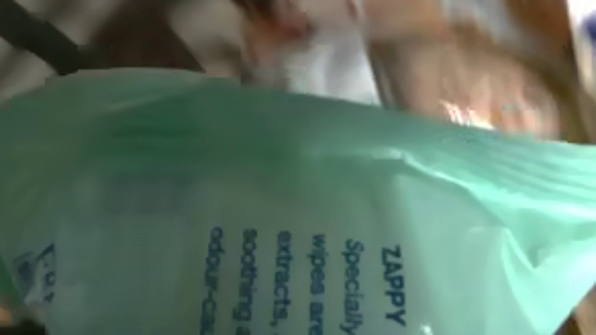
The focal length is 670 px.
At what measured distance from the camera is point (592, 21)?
0.590ft

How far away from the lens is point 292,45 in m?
0.204

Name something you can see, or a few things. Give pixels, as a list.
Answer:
- mint-green wipes packet (303, 282)

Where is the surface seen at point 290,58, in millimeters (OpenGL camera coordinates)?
(-3, 34, -204)

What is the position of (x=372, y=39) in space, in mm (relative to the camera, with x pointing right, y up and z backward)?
(20, 35, -179)

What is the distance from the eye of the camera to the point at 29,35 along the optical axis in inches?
7.02

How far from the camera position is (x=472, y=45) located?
16.5 centimetres

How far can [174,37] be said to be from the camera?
220 mm

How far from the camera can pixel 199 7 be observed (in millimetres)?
220

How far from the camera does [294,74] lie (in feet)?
0.654

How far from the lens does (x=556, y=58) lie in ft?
0.519
